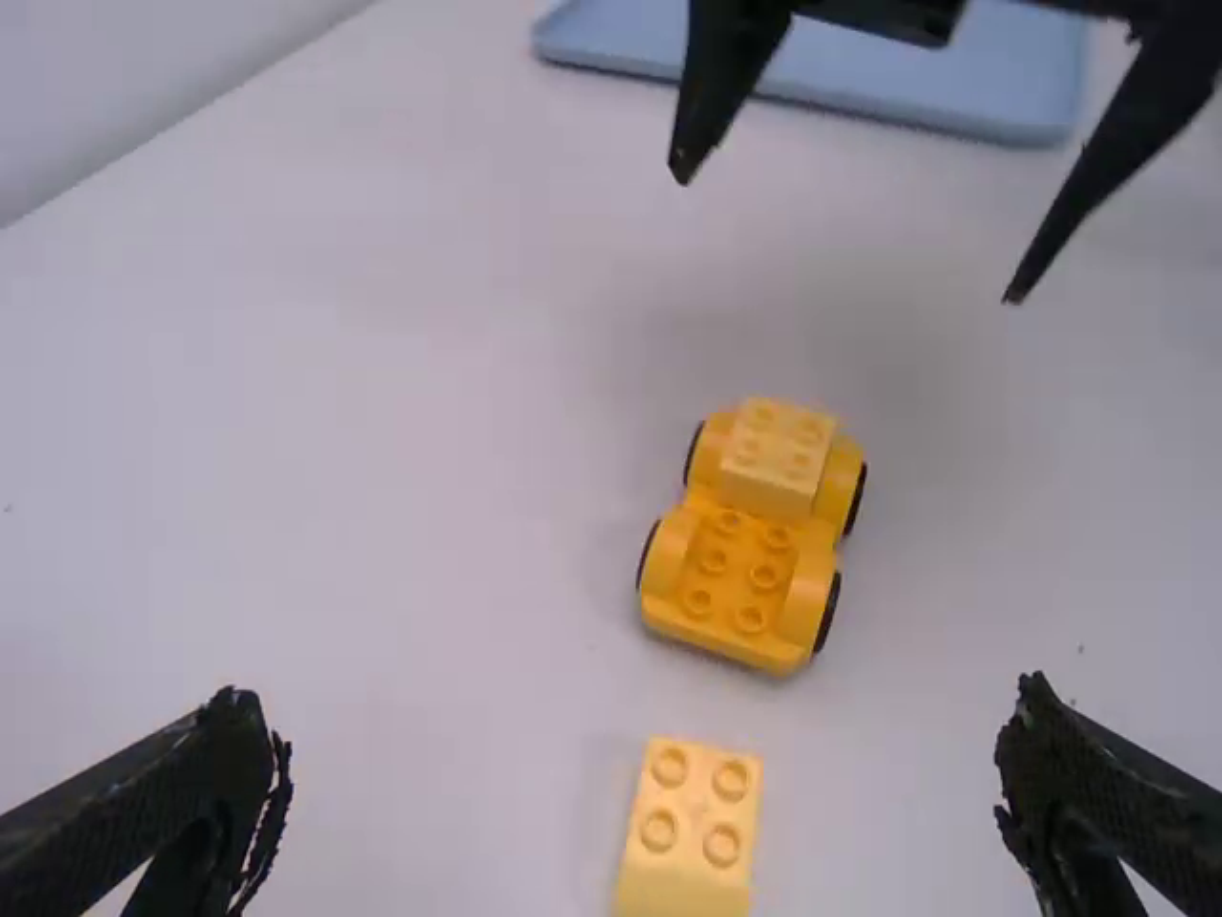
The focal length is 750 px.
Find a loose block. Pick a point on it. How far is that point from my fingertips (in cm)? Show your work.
Where the fingertips would meet: pixel (631, 736), depth ≈ 9.5 cm
Loose block: pixel (690, 831), depth ≈ 18.4 cm
Forward = object depth − fingertip depth = 18.4 − 9.5 = 8.9 cm
Right of the fingertips ≈ 1.5 cm
Down from the fingertips ≈ 5.6 cm
Total distance = √(forward² + right² + down²) = √(8.9² + 1.5² + 5.6²) = 10.6 cm
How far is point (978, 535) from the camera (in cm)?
26.3
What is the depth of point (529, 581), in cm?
25.4
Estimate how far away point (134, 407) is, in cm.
31.3
